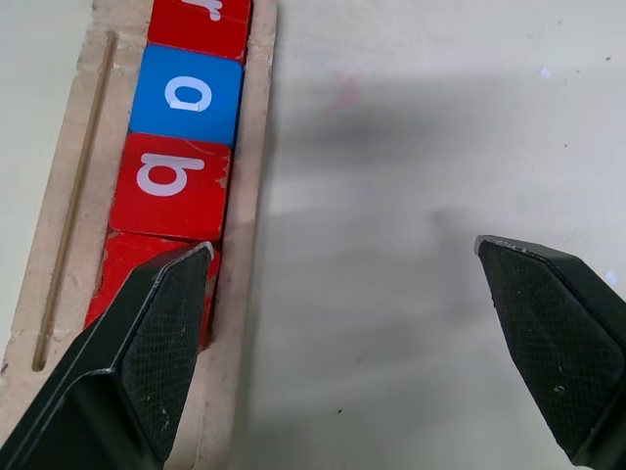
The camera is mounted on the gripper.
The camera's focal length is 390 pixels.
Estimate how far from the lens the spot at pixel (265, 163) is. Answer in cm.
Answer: Roughly 13.4 centimetres
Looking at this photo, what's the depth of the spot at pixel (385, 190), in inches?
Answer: Roughly 5.5 inches
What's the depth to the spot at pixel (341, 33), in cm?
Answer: Roughly 15.4 centimetres
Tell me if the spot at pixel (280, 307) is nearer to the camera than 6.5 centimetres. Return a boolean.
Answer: False
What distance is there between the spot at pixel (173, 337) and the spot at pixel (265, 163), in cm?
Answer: Roughly 7.5 centimetres
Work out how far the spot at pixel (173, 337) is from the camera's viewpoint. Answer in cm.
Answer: Roughly 7.5 centimetres
